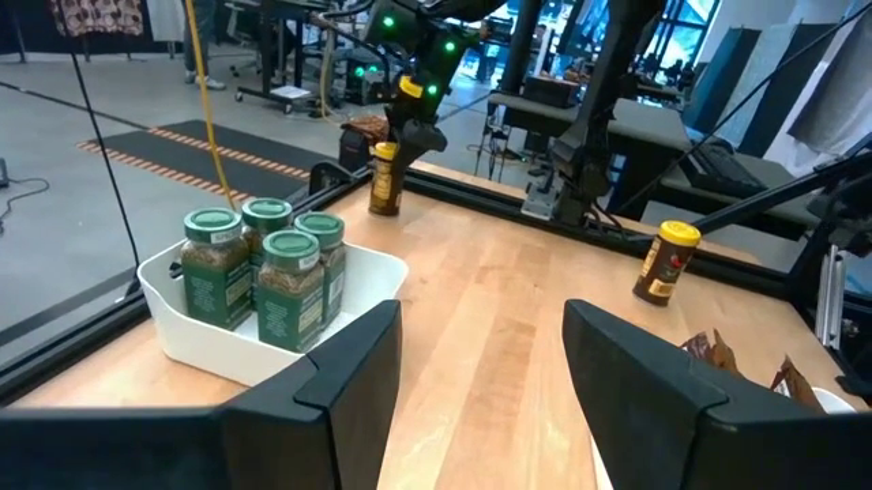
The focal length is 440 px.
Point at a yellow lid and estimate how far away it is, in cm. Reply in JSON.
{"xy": [679, 233], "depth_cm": 55.6}
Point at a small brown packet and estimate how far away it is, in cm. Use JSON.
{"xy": [797, 383], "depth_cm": 29.8}
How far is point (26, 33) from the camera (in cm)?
405.7
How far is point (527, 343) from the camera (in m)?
0.479
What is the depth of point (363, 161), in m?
2.711
